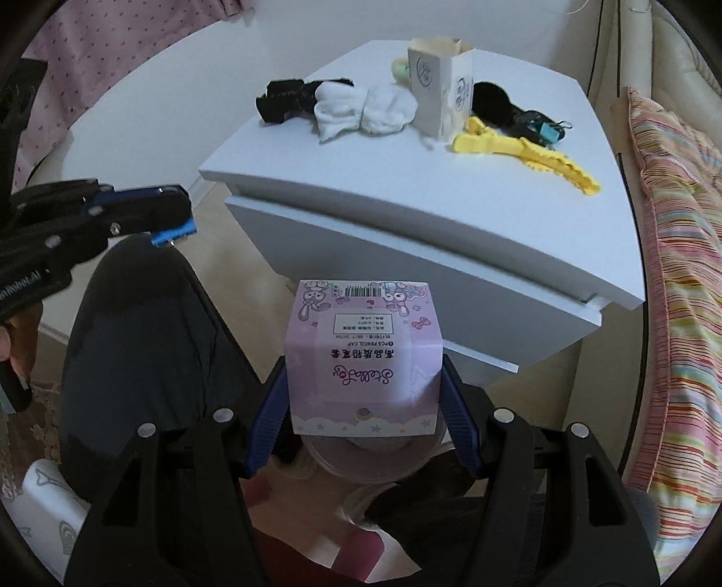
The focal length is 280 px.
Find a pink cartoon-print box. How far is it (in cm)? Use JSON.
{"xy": [363, 350], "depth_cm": 10.5}
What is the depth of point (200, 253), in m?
0.835
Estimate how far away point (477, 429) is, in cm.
6.9
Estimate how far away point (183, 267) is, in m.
0.226
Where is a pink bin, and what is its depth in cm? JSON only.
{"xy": [361, 456], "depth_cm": 44.0}
